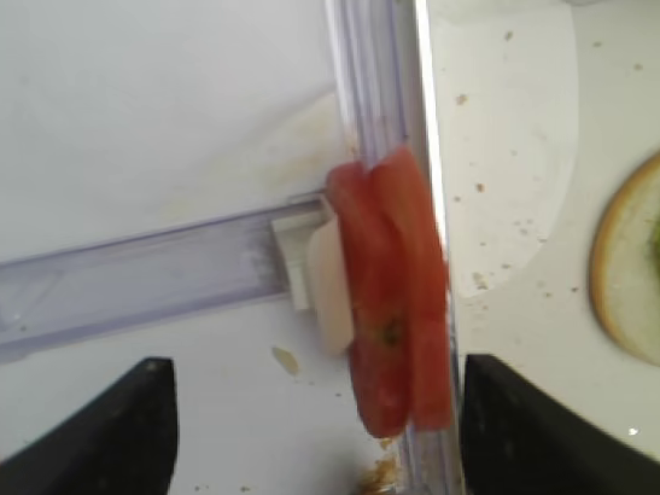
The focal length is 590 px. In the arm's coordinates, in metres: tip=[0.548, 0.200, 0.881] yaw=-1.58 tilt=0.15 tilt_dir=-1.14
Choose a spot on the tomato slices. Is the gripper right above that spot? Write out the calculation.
Tomato slices: at (393, 291)
Going straight down, the gripper lands at: (290, 293)
Gap right in the picture ~ 0.028 m
Gap up in the picture ~ 0.004 m
Picture right, in the arm's axes = (cos(yaw), sin(yaw)) = (cos(-1.58), sin(-1.58)) = (-0.009, -1.000)
Picture up, in the arm's axes = (-sin(yaw), cos(yaw)) = (1.000, -0.009)
Move = gap right * picture right + gap up * picture up = 0.028 * (-0.009, -1.000) + 0.004 * (1.000, -0.009) = (0.004, -0.028) m
Goal = tip + move = (0.548, 0.200) + (0.004, -0.028) = (0.552, 0.172) m
Distance to move = sqrt(0.004**2 + (-0.028)**2) = 0.028 m
Lined up (within 0.02 m)? 0.028 >= 0.02, so no
